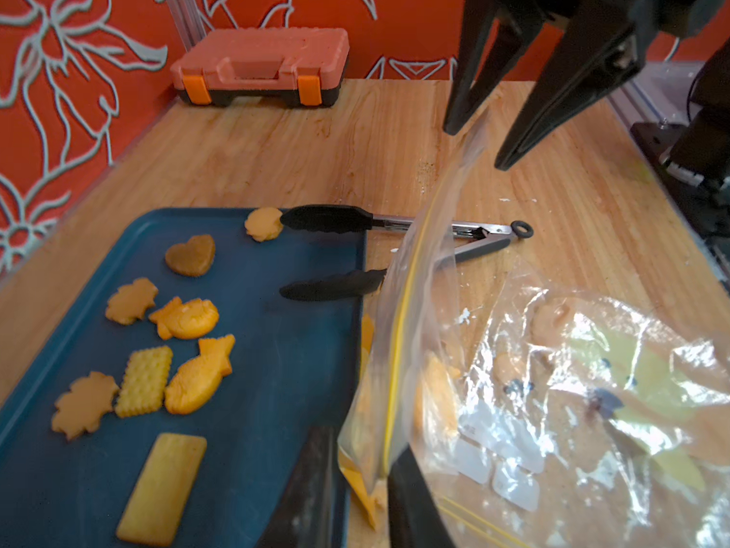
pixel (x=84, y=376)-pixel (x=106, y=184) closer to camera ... pixel (x=84, y=376)
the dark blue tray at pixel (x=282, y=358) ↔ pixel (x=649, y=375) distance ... 28.7 centimetres
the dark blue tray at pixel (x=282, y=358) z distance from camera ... 27.1 centimetres
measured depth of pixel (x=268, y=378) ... 26.2 centimetres
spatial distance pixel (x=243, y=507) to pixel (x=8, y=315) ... 30.0 centimetres
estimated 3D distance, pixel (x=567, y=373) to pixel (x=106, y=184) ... 56.1 centimetres
